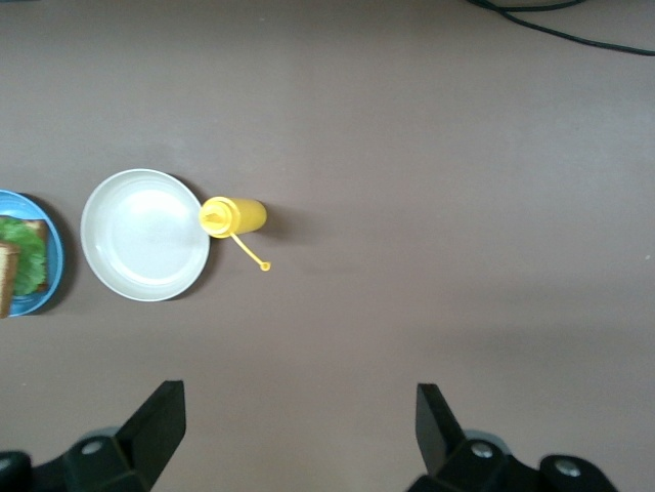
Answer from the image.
Q1. Need to know the nearer one: the spot at pixel x=215, y=203 or the spot at pixel x=342, y=476.
A1. the spot at pixel x=215, y=203

Q2. what is distance of the spot at pixel x=312, y=200 to the camera
A2. about 58.5 cm

Q3. The spot at pixel x=143, y=163 is how far from the camera?
A3. about 60.0 cm

Q4. Let me know whether the spot at pixel x=547, y=216 is farther from the camera than 100 cm. Write 1 for yes and 0 for no.
A4. 0

Q5. Give me the range from the camera to the spot at pixel x=68, y=53.
A5. about 59.0 cm

Q6. Depth estimate for the spot at pixel x=5, y=309, please.
A6. about 58.5 cm

Q7. The spot at pixel x=312, y=200 to the spot at pixel x=547, y=216, how far?
A7. about 33.7 cm

